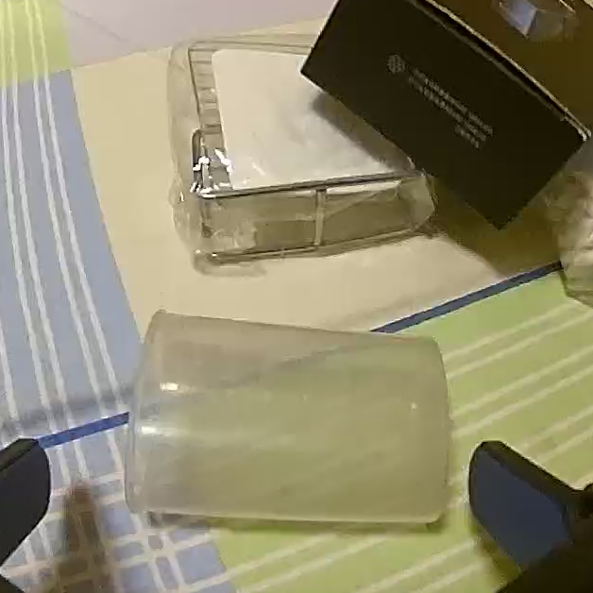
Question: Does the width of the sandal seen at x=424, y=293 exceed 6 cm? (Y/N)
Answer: I'd need a view that shows the sandal, and this one doesn't.

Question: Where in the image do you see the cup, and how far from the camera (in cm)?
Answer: x=289, y=419, 16 cm

